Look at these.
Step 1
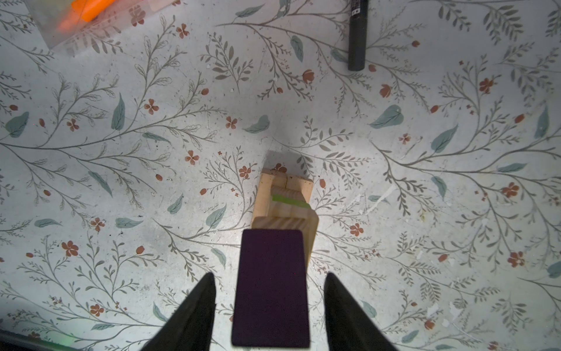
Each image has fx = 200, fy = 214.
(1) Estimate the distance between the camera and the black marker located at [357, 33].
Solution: Approximately 176 mm
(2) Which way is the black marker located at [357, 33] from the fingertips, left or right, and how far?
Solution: 81 mm right
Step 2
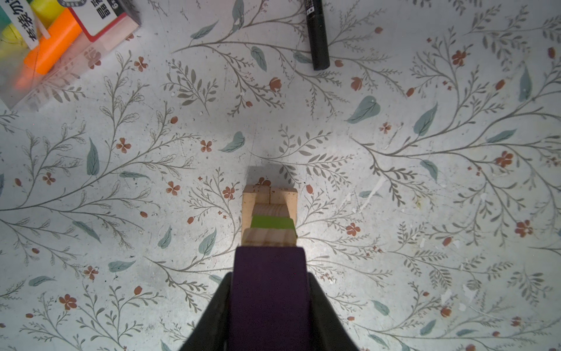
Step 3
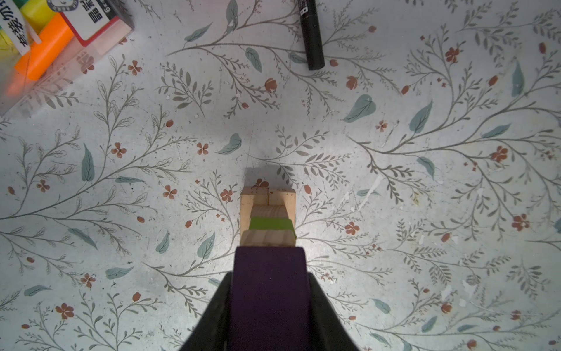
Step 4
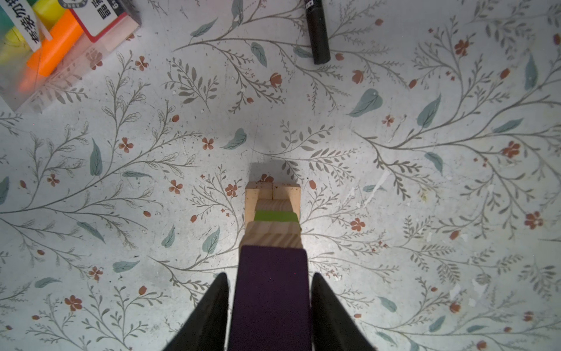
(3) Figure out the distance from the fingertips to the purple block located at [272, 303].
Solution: Approximately 24 mm
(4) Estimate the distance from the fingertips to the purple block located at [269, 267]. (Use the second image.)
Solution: Approximately 21 mm
